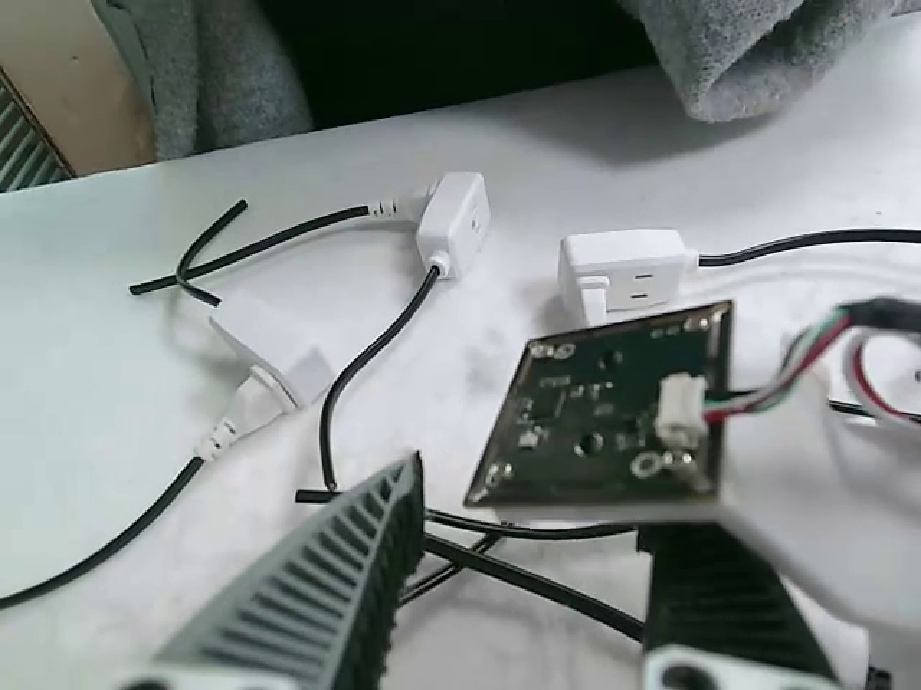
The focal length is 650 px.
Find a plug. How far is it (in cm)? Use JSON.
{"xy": [619, 269], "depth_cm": 24.9}
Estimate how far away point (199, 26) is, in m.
0.388
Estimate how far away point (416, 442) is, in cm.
23.6
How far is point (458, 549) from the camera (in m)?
0.195
